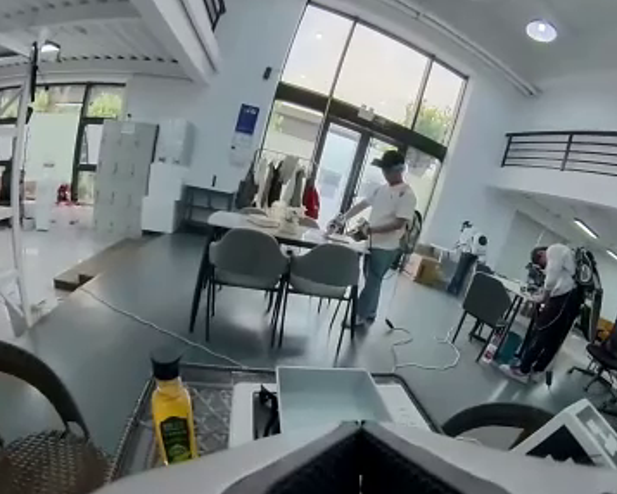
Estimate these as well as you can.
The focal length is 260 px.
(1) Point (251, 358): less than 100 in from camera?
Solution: Yes.
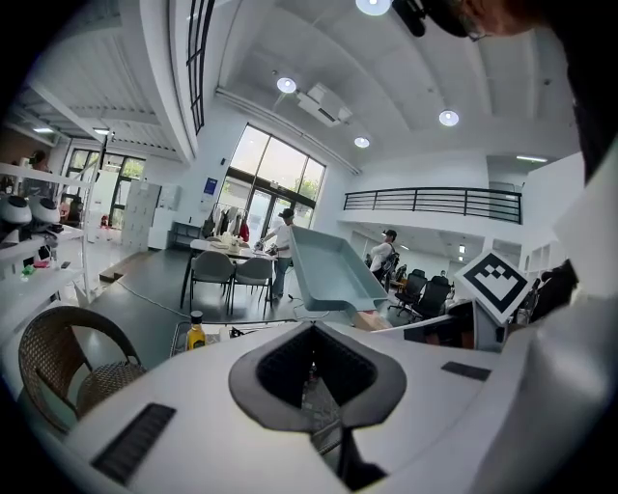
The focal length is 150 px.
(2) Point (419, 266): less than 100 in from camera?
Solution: No.
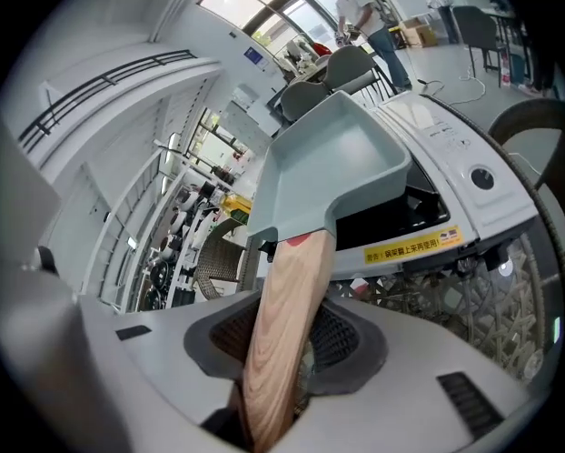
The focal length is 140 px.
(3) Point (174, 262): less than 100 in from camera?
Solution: Yes.
